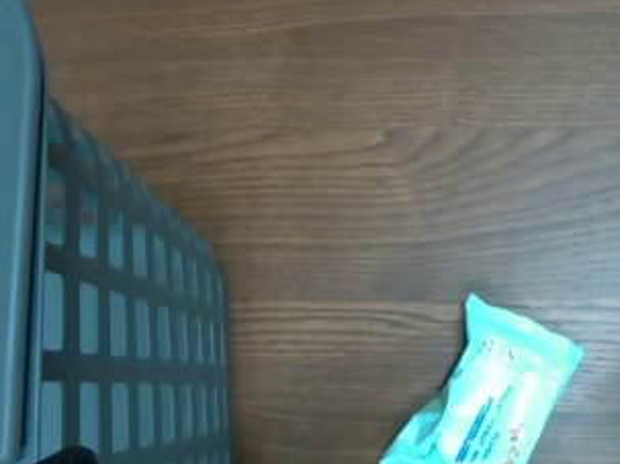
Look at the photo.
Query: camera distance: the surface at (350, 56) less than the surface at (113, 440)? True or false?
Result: False
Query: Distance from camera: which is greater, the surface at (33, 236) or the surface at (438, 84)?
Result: The surface at (438, 84)
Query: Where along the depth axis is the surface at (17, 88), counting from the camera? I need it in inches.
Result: Approx. 8.1 inches
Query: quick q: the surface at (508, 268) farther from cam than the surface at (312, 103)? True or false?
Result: False
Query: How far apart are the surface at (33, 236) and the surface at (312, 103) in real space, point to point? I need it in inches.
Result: Approx. 12.6 inches
